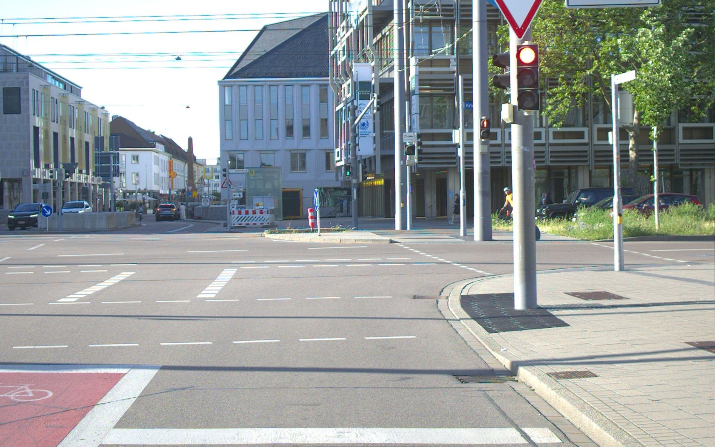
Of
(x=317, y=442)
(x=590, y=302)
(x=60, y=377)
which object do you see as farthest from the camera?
(x=590, y=302)

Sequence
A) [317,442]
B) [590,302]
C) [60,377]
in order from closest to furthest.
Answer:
[317,442], [60,377], [590,302]

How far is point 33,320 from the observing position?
1477 cm

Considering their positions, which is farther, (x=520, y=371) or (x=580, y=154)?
(x=580, y=154)

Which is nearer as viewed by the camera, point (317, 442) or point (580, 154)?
point (317, 442)

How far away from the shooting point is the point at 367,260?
27.4 metres

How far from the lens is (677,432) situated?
7.55m

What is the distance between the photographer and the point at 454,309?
1660cm

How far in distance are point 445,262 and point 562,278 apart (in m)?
5.20

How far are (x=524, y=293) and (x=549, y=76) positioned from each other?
149 feet

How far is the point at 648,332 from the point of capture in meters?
13.0

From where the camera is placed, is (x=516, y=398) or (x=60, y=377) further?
(x=60, y=377)

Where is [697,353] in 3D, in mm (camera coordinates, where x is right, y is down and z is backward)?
(3014, 1177, -11228)

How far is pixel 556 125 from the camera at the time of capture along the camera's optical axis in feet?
237

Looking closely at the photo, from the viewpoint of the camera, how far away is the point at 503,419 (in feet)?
28.2

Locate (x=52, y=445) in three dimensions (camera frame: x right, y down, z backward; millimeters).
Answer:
(-1784, 1325, -7520)

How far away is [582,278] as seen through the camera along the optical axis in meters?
21.5

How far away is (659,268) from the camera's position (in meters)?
24.6

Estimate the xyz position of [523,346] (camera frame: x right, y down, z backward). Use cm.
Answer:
(165, 124, -1251)

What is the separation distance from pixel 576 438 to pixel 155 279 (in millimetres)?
15156

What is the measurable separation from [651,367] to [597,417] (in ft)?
7.57

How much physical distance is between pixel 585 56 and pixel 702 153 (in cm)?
855

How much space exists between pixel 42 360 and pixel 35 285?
402 inches
